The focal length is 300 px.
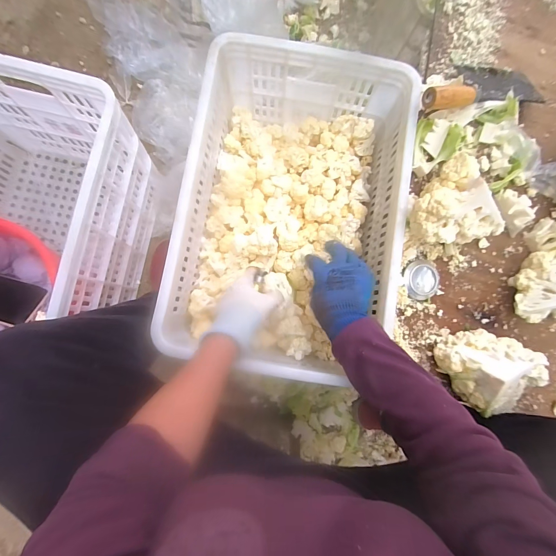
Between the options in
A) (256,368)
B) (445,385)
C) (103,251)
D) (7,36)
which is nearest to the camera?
(256,368)

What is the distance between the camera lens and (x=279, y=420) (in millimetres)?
722

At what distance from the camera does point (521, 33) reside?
0.577 m

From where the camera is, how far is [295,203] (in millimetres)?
636

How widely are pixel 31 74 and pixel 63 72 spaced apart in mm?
55

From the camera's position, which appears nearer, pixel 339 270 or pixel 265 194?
pixel 339 270

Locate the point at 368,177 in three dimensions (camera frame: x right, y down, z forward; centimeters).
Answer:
(19.6, -21.8, 65.6)

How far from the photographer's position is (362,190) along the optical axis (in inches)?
23.96

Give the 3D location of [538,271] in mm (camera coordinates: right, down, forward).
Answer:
(404, -10, 470)

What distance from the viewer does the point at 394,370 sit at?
14.17 inches

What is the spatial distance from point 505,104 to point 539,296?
319 mm

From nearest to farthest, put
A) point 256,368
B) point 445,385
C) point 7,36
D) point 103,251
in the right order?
point 256,368 < point 445,385 < point 103,251 < point 7,36

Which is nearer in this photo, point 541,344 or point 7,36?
point 541,344

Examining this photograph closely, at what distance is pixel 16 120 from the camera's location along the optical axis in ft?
2.031

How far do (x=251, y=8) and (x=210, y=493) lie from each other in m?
0.855

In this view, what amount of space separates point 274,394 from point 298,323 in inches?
9.58

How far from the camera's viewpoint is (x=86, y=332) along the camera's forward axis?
341mm

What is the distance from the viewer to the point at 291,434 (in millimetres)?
687

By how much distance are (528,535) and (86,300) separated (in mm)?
616

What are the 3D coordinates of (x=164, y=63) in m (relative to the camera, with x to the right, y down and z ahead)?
(-0.283, -0.533, 0.753)

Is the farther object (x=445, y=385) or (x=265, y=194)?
(x=265, y=194)

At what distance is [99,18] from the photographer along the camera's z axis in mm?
754

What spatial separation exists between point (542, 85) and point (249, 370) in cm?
73.1
